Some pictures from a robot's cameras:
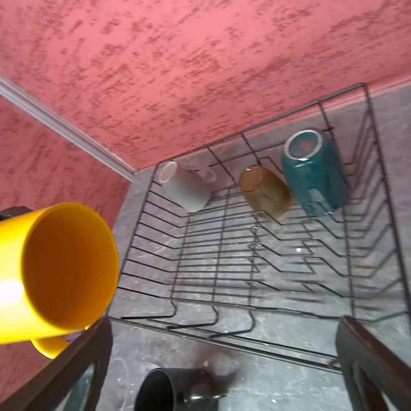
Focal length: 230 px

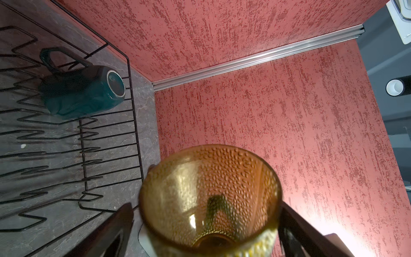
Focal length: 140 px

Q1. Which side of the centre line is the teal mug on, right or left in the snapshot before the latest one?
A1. Right

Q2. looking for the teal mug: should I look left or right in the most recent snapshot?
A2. Left

